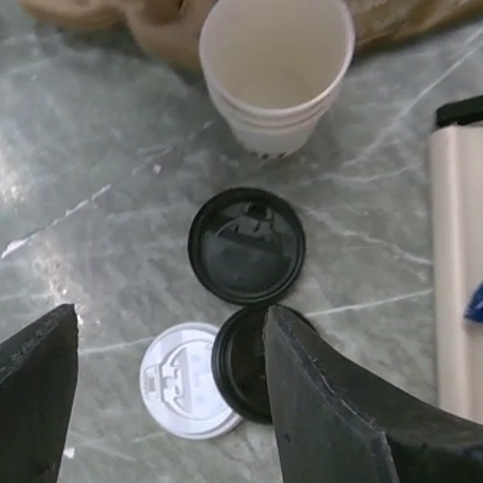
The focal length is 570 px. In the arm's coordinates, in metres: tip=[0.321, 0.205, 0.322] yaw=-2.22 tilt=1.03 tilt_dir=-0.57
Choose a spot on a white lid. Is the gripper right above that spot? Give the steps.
White lid: at (182, 399)
Where the gripper would land: (233, 329)
Error right in the picture ≈ -0.039 m
Error up in the picture ≈ -0.052 m
Picture right, in the arm's axes = (cos(yaw), sin(yaw)) = (cos(-2.22), sin(-2.22)) = (-0.605, -0.797)
Picture up, in the arm's axes = (-sin(yaw), cos(yaw)) = (0.797, -0.605)
Move = error right × picture right + error up × picture up = -0.039 × (-0.605, -0.797) + (-0.052) × (0.797, -0.605) = (-0.018, 0.063) m
Target = tip + move = (0.321, 0.205) + (-0.018, 0.063) = (0.303, 0.268) m
Distance to move = √((-0.018)² + 0.063²) = 0.066 m
Lined up (within 0.02 m)? 0.066 ≥ 0.02, so no
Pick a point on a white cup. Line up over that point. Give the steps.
White cup: at (277, 37)
Where the gripper would land: (233, 329)
Error right in the picture ≈ 0.035 m
Error up in the picture ≈ 0.182 m
Picture right, in the arm's axes = (cos(yaw), sin(yaw)) = (cos(-2.22), sin(-2.22)) = (-0.605, -0.797)
Picture up, in the arm's axes = (-sin(yaw), cos(yaw)) = (0.797, -0.605)
Move = error right × picture right + error up × picture up = 0.035 × (-0.605, -0.797) + 0.182 × (0.797, -0.605) = (0.124, -0.138) m
Target = tip + move = (0.321, 0.205) + (0.124, -0.138) = (0.445, 0.067) m
Distance to move = √(0.124² + (-0.138)²) = 0.186 m
Already lined up (within 0.02 m)? 0.186 ≥ 0.02, so no
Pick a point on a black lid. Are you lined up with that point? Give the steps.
Black lid: at (245, 244)
Where the gripper would land: (233, 329)
Error right in the picture ≈ 0.009 m
Error up in the picture ≈ 0.068 m
Picture right, in the arm's axes = (cos(yaw), sin(yaw)) = (cos(-2.22), sin(-2.22)) = (-0.605, -0.797)
Picture up, in the arm's axes = (-sin(yaw), cos(yaw)) = (0.797, -0.605)
Move = error right × picture right + error up × picture up = 0.009 × (-0.605, -0.797) + 0.068 × (0.797, -0.605) = (0.049, -0.048) m
Target = tip + move = (0.321, 0.205) + (0.049, -0.048) = (0.370, 0.157) m
Distance to move = √(0.049² + (-0.048)²) = 0.069 m
Lined up (within 0.02 m)? 0.069 ≥ 0.02, so no
